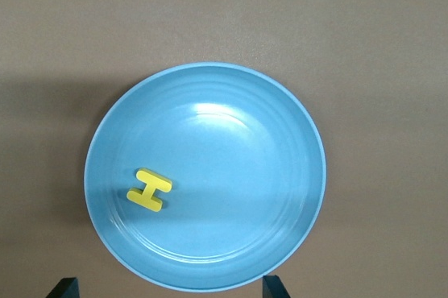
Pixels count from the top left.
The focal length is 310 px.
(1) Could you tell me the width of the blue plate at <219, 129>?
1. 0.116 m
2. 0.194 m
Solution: 2
